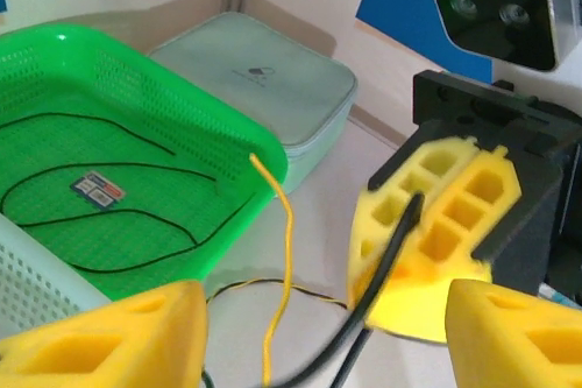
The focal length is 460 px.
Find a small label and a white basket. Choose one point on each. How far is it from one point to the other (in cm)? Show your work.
Small label: pixel (93, 187), depth ~ 52.8 cm
White basket: pixel (8, 286), depth ~ 38.0 cm
Gap in the image plane ~ 6.6 cm
Depth gap = 52.8 - 38.0 = 14.8 cm
Distance = sqrt(gap in the image plane**2 + depth gap**2) = sqrt(6.6**2 + 14.8**2) = 16.2 cm
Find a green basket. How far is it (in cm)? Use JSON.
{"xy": [52, 105], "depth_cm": 59.6}
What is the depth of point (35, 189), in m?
0.507
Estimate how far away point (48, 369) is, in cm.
6.3
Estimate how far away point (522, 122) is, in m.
0.152
